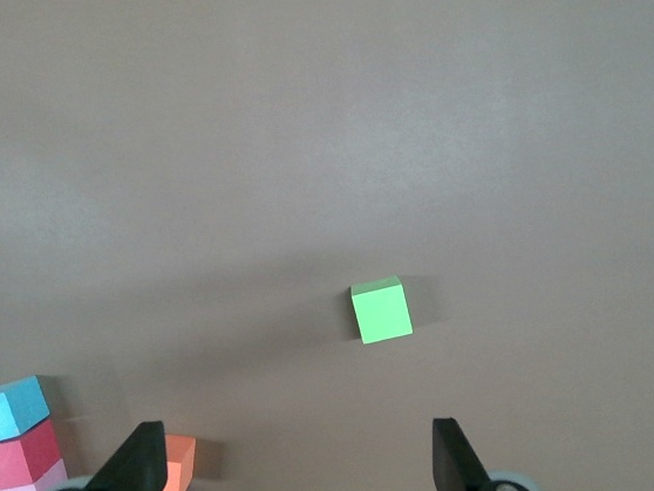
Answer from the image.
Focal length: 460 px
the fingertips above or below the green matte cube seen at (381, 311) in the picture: below
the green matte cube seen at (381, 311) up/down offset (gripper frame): down 4 centimetres
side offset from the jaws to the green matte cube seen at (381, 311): right 7 centimetres
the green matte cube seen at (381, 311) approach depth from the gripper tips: 37 centimetres
